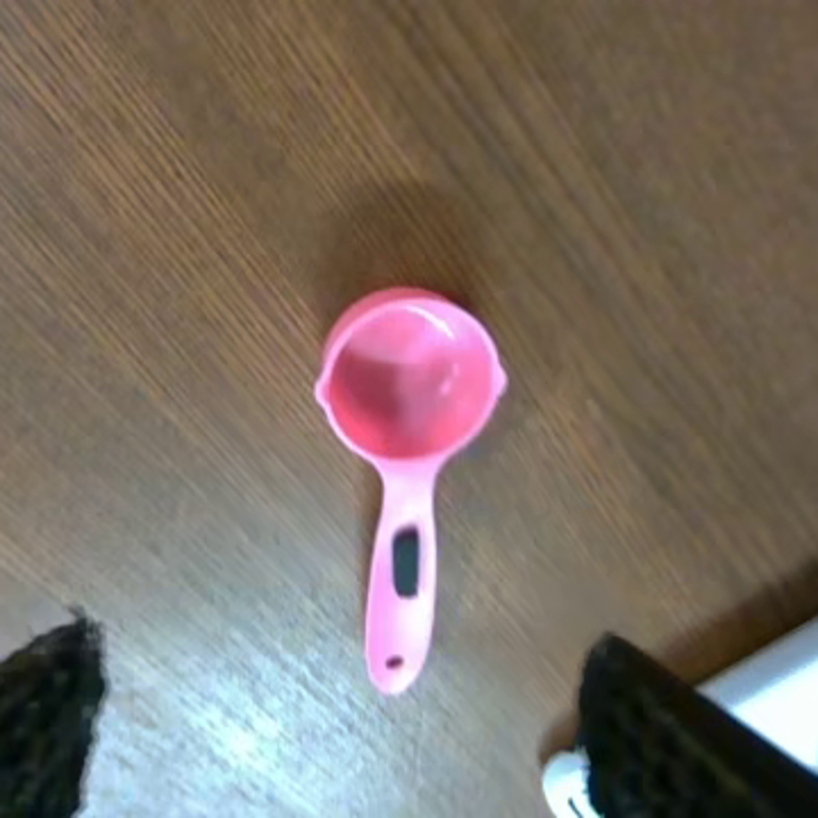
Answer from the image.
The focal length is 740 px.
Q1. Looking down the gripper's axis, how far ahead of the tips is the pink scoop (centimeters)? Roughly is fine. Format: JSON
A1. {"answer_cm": 12}

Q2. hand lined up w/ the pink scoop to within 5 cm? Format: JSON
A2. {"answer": true}

